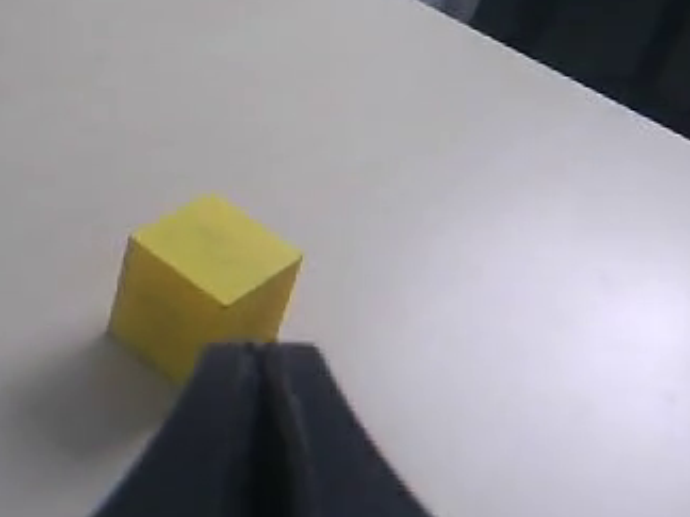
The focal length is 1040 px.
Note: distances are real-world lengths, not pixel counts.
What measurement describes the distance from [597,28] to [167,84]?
5.573 ft

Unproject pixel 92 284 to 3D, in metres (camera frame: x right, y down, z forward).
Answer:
(-0.126, 0.013, 0.520)

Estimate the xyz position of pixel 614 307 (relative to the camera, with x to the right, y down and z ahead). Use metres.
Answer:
(0.153, 0.026, 0.622)

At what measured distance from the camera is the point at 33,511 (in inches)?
16.23

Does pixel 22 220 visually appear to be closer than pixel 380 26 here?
Yes

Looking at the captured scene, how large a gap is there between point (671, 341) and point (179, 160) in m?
0.299

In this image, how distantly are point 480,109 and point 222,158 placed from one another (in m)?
0.228

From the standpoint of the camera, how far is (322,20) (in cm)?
83.3

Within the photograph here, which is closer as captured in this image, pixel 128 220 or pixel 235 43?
pixel 128 220

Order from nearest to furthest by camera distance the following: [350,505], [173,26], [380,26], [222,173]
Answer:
[350,505] < [222,173] < [173,26] < [380,26]

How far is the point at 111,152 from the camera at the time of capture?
0.612m

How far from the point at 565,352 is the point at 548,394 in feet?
0.129

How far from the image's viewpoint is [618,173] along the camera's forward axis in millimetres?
754

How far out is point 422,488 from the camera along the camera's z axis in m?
0.477

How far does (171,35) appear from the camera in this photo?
74.9 centimetres

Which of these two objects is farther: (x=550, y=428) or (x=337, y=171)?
(x=337, y=171)

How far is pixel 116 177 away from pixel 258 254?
0.521 ft

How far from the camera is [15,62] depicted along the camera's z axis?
663mm

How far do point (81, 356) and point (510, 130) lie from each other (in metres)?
0.394

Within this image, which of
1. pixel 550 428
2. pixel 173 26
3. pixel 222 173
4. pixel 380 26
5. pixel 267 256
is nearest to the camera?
pixel 267 256

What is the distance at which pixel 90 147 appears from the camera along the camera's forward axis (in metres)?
0.611

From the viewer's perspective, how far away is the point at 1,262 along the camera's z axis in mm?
515

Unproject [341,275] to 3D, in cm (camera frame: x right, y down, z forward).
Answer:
(-0.2, 0.9, 57.9)
